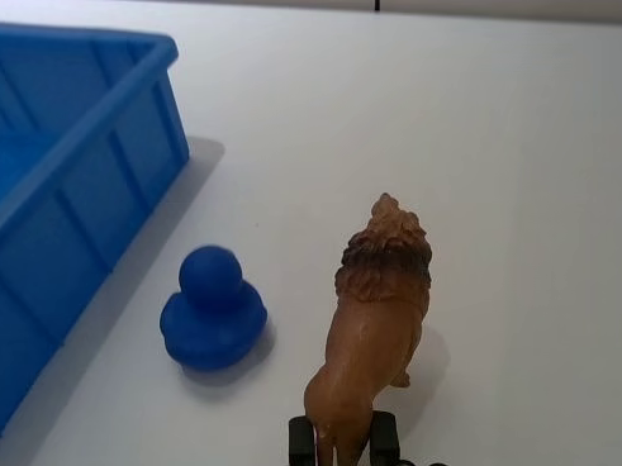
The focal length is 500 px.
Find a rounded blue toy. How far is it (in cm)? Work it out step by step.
Position in the image: (212, 322)
Edge pixels: (192, 367), (237, 261)
Apparent span = sqrt((237 - 192)**2 + (367 - 261)**2) = 115 px
Actual span ~ 4.9 cm
Distance from the camera = focal length * actual span / apparent span = 500 * 4.9 / 115 = 21.3 cm
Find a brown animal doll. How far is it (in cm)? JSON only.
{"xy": [384, 277], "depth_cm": 16.8}
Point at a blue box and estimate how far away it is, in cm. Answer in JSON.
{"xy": [29, 195], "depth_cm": 19.5}
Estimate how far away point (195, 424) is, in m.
0.21
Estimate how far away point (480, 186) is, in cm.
29.6
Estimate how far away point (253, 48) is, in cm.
42.5
